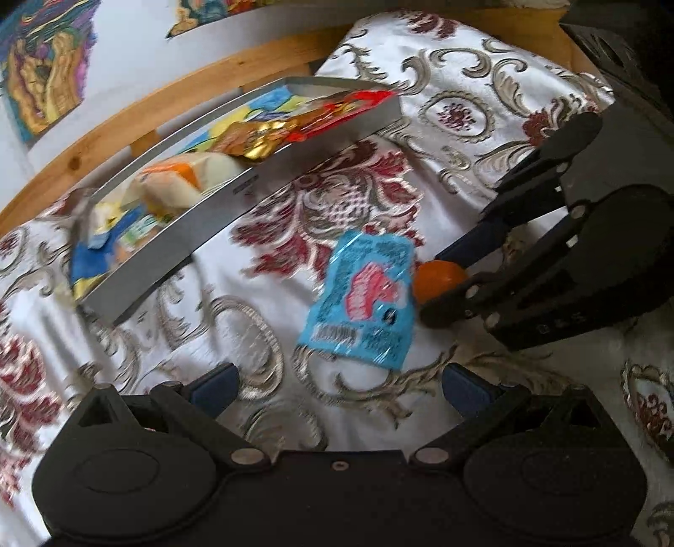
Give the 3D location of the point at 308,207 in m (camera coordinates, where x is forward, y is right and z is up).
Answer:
(0.228, -0.024, 0.062)

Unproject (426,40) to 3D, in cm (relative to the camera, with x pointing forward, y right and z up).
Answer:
(27.6, 10.1, 29.6)

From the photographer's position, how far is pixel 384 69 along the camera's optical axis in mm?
314

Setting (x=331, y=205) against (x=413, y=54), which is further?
(x=413, y=54)

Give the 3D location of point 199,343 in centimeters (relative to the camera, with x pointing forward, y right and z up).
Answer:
(17.8, -8.7, -3.2)

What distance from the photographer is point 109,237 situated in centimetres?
28.2

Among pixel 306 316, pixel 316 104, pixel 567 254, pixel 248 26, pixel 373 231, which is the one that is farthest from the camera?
pixel 248 26

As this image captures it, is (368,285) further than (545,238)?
Yes

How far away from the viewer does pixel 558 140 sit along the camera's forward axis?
5.11 inches

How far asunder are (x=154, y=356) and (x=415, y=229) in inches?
8.59

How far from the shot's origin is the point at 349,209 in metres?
0.225

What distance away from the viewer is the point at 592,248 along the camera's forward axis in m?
0.080

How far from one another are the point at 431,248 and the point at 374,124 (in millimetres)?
143

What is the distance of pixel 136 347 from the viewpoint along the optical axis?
215 mm

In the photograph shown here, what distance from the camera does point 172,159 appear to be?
9.07 inches

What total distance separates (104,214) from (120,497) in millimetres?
410

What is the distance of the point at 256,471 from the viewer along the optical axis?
55mm

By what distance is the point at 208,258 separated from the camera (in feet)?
0.715

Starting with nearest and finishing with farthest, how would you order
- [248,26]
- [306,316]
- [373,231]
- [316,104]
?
[306,316]
[373,231]
[316,104]
[248,26]

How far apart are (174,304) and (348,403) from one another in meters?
0.158

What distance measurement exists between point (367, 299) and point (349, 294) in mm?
12

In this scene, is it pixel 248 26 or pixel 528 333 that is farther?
pixel 248 26

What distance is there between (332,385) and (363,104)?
199 millimetres
